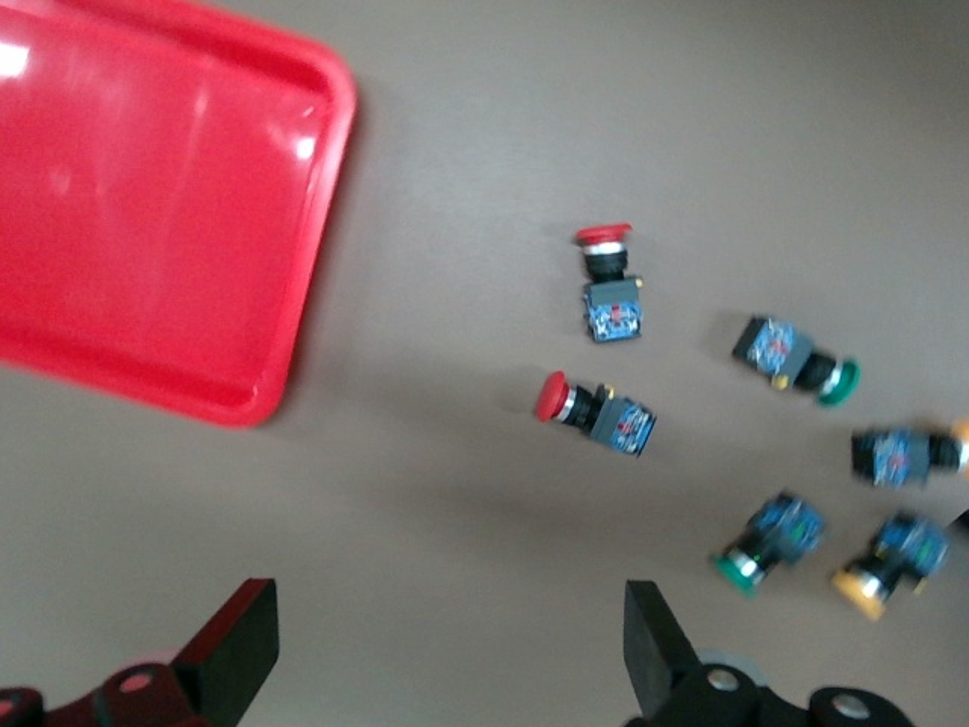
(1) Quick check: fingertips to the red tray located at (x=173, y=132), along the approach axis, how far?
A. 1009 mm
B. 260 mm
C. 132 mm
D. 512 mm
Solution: B.
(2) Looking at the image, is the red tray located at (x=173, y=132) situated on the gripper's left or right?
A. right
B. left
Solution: B.
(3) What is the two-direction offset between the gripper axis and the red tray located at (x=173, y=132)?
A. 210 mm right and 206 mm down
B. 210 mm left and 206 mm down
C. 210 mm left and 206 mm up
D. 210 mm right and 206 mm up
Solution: C.
